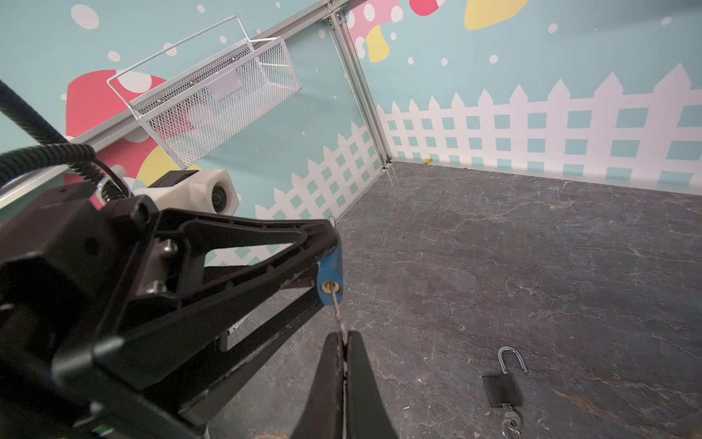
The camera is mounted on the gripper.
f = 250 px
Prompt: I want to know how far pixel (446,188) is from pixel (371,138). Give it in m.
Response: 0.320m

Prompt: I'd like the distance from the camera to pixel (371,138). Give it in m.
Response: 0.798m

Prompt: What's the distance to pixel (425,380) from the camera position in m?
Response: 0.331m

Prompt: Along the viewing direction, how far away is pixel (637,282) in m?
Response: 0.307m

